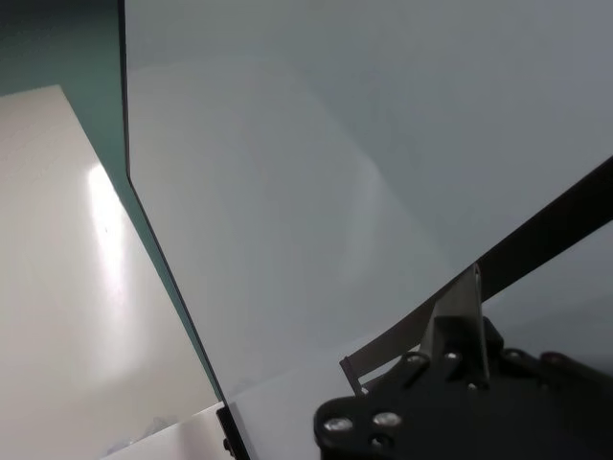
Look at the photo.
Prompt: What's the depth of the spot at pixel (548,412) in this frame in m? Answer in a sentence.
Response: I'd say 0.120 m.

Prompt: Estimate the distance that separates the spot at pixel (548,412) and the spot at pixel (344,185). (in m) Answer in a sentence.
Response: I'd say 0.248 m.

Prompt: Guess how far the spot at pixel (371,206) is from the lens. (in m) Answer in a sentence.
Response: It's about 0.337 m away.

